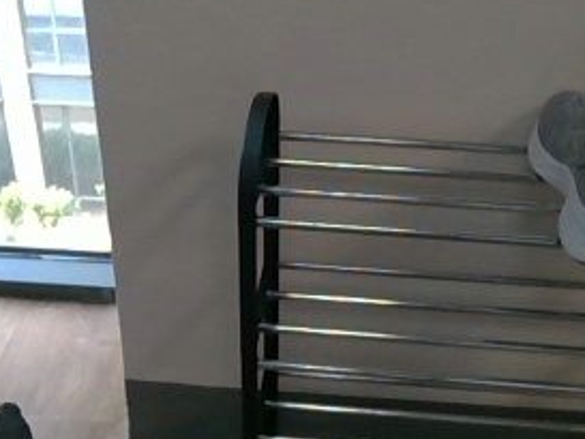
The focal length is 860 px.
how about the shoe rack at column 251, row 332, is it farther than 40 centimeters from the camera
Yes.
how about the spot at pixel column 183, row 110, is it farther than 200 centimeters from the camera
No.
how about the spot at pixel column 121, row 103, is it farther than 50 centimeters from the camera
Yes.
how about the spot at pixel column 127, row 228, is it farther than 160 centimeters from the camera
No.
